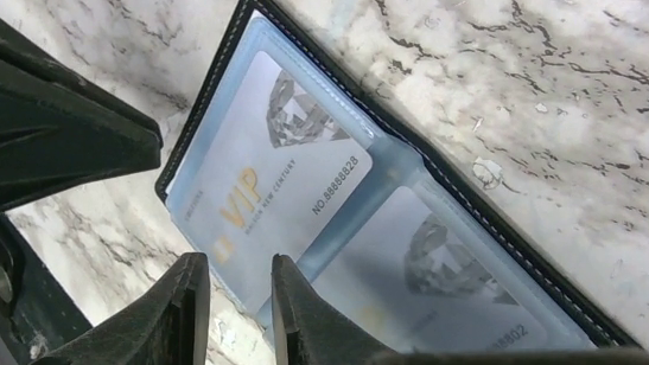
[request] How far is it from the fingertips to the card holder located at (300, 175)? Measure in centimetres. Round it.
[reply] 4 cm
